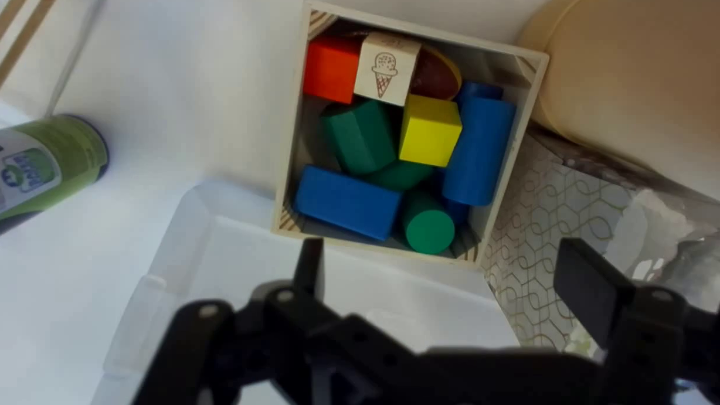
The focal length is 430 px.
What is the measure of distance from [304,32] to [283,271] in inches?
6.40

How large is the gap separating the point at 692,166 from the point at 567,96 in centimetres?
8.1

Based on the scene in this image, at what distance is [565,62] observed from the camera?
0.730 ft

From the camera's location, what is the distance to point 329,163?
29.8 centimetres

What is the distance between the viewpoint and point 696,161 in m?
0.154

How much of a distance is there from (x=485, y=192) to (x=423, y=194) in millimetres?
38

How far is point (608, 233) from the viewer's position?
0.190 m

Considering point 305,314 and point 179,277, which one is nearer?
point 305,314

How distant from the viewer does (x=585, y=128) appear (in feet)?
0.725

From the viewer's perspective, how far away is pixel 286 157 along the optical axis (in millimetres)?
238

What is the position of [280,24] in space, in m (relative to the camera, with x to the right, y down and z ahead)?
(-0.050, -0.112, 0.271)

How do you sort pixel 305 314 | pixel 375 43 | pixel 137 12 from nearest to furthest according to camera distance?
pixel 305 314 < pixel 375 43 < pixel 137 12

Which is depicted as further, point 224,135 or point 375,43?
point 224,135

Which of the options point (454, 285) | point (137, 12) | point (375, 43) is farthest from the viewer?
point (454, 285)

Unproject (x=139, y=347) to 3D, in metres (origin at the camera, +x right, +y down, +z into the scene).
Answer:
(-0.133, 0.088, 0.259)

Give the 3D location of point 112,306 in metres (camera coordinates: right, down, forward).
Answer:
(-0.196, 0.083, 0.338)

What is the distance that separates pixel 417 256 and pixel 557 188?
89 millimetres

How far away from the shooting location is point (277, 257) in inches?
12.04

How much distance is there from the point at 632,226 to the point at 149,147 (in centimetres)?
28.8

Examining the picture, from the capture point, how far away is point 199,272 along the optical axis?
0.929ft

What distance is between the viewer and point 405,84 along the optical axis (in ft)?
0.759

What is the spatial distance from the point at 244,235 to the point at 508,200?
181 mm

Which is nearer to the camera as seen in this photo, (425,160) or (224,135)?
(425,160)
